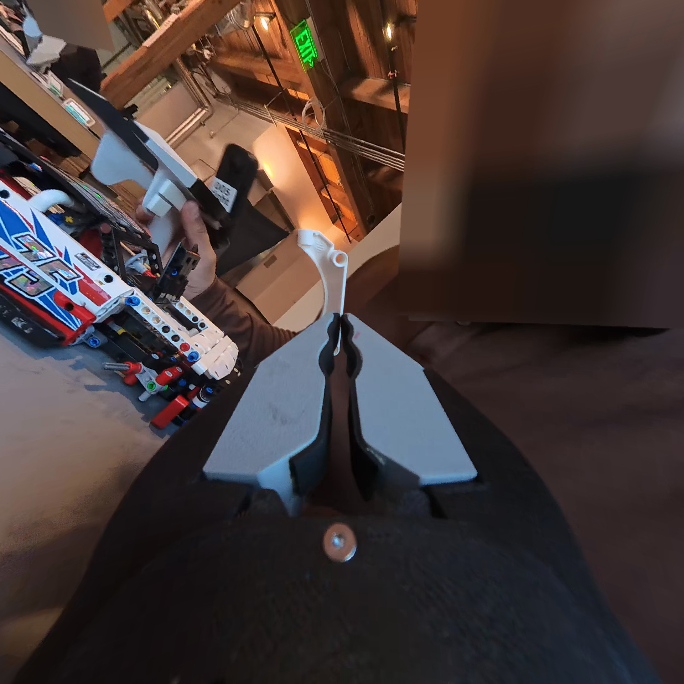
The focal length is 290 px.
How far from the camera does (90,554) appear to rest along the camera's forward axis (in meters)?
0.104

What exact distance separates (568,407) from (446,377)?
0.091 metres

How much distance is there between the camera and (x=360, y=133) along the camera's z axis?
4243mm

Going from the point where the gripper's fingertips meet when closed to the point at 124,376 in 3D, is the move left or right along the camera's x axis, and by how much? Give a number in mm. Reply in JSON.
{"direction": "left", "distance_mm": 143}

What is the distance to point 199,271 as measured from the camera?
341 mm

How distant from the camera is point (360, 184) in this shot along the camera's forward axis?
4910mm

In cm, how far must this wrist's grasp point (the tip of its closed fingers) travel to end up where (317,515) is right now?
18.9

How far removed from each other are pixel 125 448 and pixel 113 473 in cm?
1.9

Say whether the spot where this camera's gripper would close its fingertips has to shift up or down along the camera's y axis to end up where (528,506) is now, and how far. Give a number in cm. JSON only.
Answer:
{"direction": "down", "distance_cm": 4.9}

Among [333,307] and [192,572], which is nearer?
[192,572]

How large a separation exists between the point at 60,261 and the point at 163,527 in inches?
7.19

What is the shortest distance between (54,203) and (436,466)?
0.813 feet

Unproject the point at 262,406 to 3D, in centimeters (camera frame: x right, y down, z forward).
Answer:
(-2.3, 1.8, 8.2)

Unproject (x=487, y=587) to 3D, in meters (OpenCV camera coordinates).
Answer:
(0.023, 0.038, 0.045)

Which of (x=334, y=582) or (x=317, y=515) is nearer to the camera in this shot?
(x=334, y=582)

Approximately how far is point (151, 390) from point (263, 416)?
0.480 feet

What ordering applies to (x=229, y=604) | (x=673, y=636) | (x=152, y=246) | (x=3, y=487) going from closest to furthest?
(x=229, y=604) → (x=3, y=487) → (x=673, y=636) → (x=152, y=246)

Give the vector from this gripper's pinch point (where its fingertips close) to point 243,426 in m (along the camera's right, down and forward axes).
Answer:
(-0.026, 0.037, -0.077)

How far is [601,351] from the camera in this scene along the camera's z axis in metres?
0.222

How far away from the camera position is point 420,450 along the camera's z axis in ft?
0.229

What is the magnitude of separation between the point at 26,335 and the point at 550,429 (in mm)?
329

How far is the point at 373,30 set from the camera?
10.041 feet

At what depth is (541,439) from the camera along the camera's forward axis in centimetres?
20.7

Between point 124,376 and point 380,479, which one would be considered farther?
point 124,376

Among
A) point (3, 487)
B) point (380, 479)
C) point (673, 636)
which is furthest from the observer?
point (673, 636)

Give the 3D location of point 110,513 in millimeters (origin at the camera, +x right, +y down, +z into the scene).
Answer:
(-97, 72, 121)

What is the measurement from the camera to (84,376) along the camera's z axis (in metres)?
0.167
